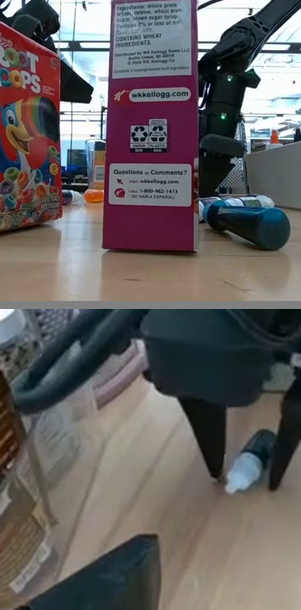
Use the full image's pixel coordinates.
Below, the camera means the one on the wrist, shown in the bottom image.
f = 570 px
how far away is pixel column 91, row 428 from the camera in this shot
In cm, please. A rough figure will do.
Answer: 37 centimetres, roughly.
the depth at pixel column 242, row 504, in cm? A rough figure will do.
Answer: The camera is 32 centimetres from pixel column 242, row 504.
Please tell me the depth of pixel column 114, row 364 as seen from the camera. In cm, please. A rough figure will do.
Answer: Somewhere near 44 centimetres.
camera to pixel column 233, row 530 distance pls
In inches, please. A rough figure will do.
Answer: The camera is 12 inches from pixel column 233, row 530.
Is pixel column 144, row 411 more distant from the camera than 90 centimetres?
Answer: No
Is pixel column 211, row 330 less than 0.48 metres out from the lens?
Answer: Yes
